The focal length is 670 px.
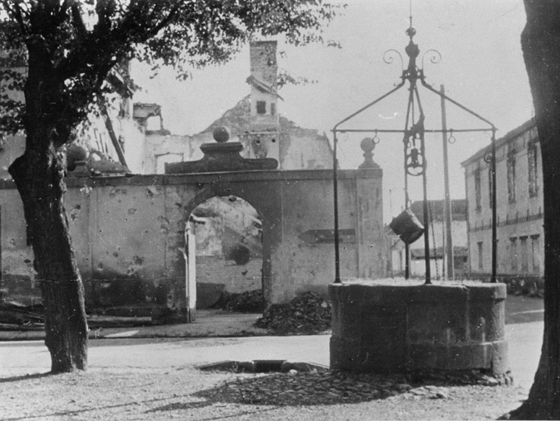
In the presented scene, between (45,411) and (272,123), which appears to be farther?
(272,123)

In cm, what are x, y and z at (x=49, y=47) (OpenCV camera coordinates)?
(-310, -219, 899)

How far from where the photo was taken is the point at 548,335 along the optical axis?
575 cm

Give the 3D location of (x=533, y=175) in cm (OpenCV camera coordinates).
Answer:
(984, -137, 2618)

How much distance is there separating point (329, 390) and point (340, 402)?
531mm

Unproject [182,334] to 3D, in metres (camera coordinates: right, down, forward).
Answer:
(-2.25, 2.83, 15.39)

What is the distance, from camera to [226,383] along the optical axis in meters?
7.82

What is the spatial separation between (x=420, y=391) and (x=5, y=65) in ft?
54.0

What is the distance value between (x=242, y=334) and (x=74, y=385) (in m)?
7.55

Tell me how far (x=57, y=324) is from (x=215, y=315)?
12.9m

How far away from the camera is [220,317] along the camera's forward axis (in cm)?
2045

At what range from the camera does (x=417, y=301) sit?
25.3 feet

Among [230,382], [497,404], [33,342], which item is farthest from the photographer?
[33,342]

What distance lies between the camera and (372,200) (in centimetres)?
1751

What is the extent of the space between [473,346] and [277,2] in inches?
222

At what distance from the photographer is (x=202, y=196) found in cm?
1810

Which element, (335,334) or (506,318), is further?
(506,318)

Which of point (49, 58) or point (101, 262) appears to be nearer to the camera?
point (49, 58)

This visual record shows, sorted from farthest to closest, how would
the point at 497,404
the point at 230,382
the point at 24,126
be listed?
the point at 24,126
the point at 230,382
the point at 497,404

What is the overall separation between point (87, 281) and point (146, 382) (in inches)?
417

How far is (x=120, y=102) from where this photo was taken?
82.9ft

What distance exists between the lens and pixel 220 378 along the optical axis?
328 inches

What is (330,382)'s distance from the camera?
24.9ft
